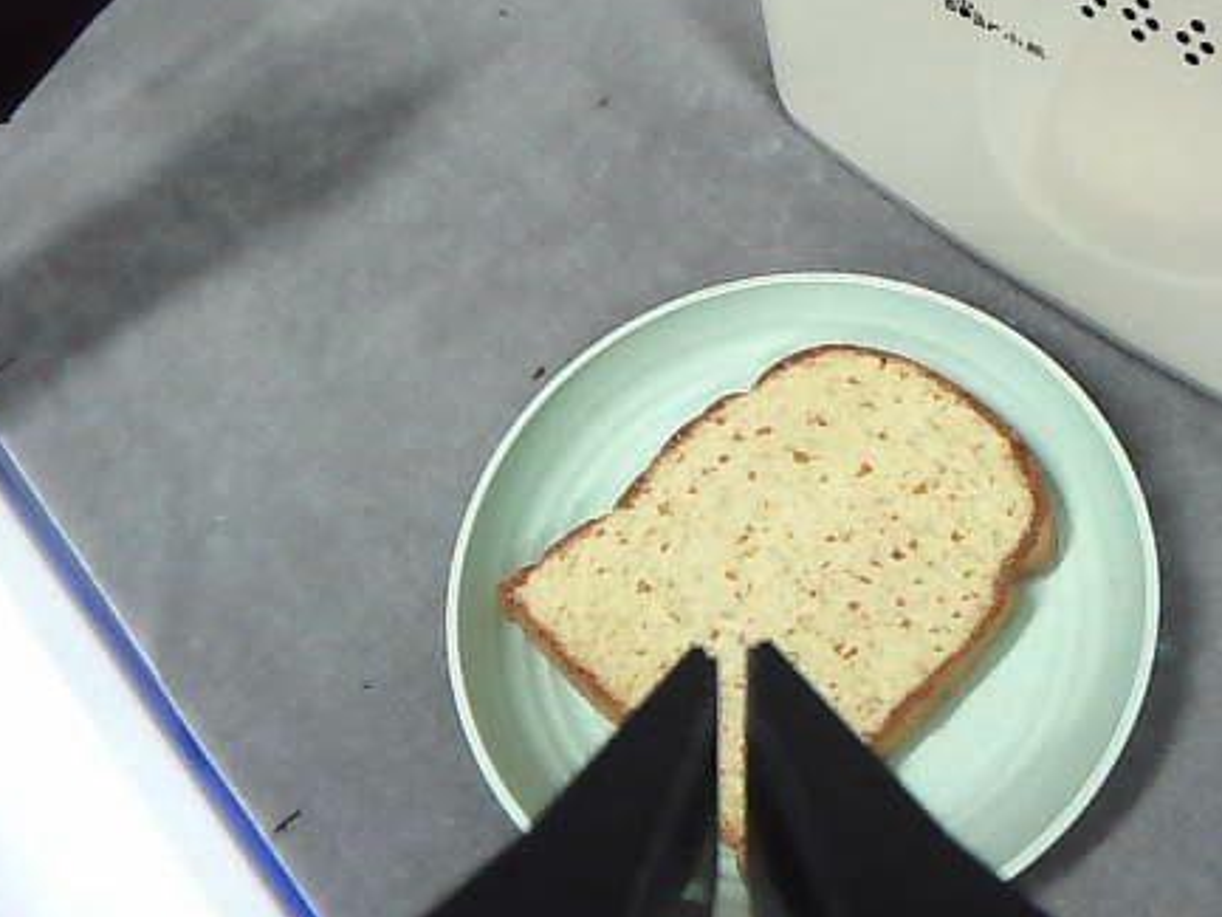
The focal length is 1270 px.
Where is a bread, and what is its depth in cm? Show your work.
Pixel: (850, 514)
Edge pixels: (680, 429), (924, 715)
Span in pixels = √((924 − 680)² + (715 − 429)²) = 376 px
Physical span ≈ 11.2 cm
Distance = focal length × physical span ÷ span in pixels = 1270 × 11.2 ÷ 376 = 37.8 cm
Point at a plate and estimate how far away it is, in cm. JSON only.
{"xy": [1006, 763], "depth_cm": 34.2}
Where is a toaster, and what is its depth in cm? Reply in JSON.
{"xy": [1200, 7], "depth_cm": 26.7}
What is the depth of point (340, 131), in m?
0.51
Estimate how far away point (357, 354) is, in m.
0.45
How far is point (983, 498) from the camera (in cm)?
36.3
